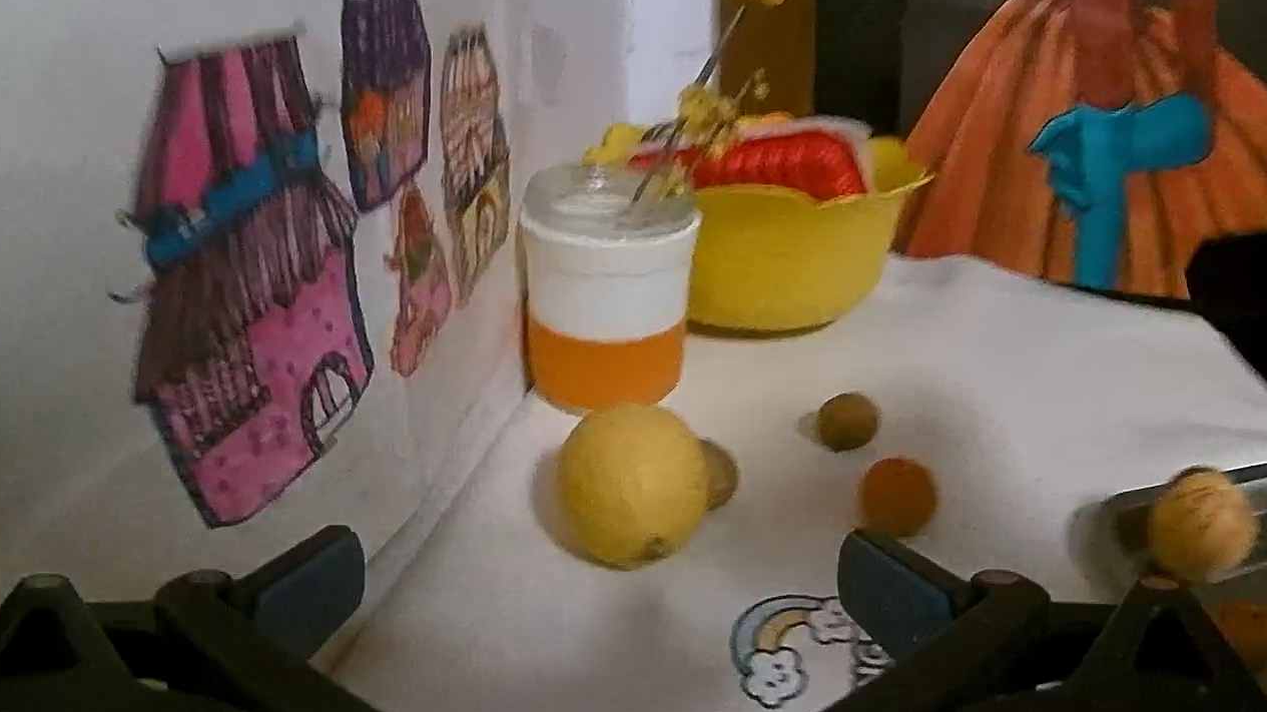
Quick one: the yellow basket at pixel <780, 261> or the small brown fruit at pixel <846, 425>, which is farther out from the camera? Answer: The yellow basket.
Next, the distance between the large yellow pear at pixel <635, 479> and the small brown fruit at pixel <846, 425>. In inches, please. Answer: Around 5.1 in.
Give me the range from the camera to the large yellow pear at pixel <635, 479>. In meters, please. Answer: Around 0.246 m.
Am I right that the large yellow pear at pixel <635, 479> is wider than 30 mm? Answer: Yes.
